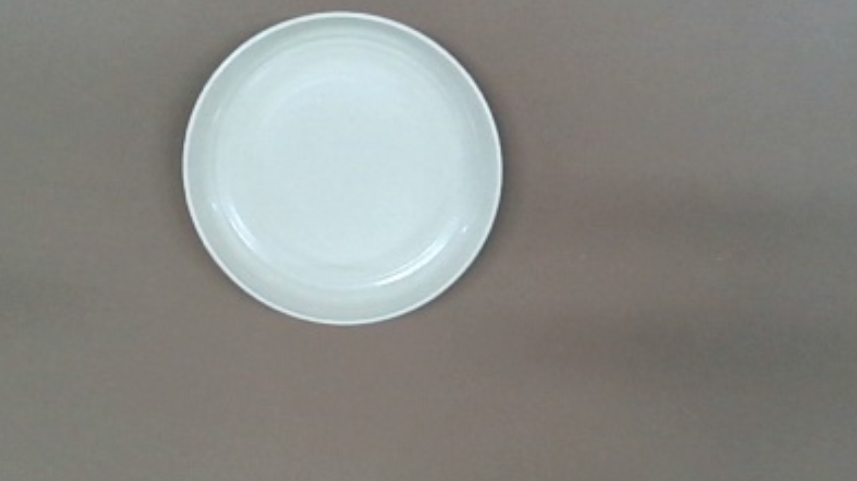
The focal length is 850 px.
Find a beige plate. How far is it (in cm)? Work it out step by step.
Location: (342, 169)
Endpoints: (182, 169), (503, 169)
Size in the image = 503 − 182 = 321 px
Actual size ≈ 20.1 cm
Depth = focal length × actual size / size in the image = 850 × 20.1 / 321 = 53.2 cm
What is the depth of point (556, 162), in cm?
55.3
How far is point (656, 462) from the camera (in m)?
0.613
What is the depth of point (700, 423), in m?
0.605
